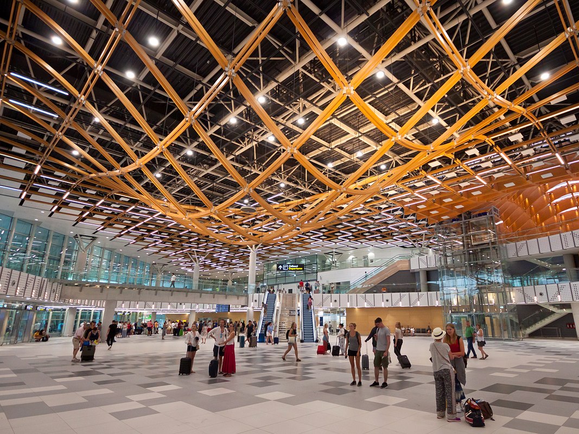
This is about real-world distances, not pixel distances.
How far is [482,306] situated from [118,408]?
94.5ft

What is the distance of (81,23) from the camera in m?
10.4

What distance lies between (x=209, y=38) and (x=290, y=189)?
628 inches

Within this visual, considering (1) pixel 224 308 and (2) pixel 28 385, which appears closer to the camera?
(2) pixel 28 385

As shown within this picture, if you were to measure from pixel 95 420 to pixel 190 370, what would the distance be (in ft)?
16.8

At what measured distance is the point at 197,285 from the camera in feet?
119

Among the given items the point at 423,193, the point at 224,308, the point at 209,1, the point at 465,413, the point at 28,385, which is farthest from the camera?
the point at 224,308

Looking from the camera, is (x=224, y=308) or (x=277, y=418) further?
(x=224, y=308)

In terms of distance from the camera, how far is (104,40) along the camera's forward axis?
10.9 m

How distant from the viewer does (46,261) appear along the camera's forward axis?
2965cm

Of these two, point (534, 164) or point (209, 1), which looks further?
point (534, 164)

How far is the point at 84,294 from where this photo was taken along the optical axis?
26.6 metres

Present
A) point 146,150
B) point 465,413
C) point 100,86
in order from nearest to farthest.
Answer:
1. point 465,413
2. point 100,86
3. point 146,150

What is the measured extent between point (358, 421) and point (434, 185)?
18.9 meters

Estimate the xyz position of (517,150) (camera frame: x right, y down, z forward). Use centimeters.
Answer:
(1223, -359, 1775)

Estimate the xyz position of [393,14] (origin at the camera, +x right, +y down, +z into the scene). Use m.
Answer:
(3.28, -6.37, 10.44)

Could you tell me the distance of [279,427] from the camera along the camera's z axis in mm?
5141

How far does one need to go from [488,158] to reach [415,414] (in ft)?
52.5

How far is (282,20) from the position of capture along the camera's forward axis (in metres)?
10.5

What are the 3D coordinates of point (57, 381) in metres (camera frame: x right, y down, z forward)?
(-6.24, 4.41, 8.96)

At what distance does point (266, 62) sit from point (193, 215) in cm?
869

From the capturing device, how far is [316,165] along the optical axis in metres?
21.0

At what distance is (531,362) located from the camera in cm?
1303
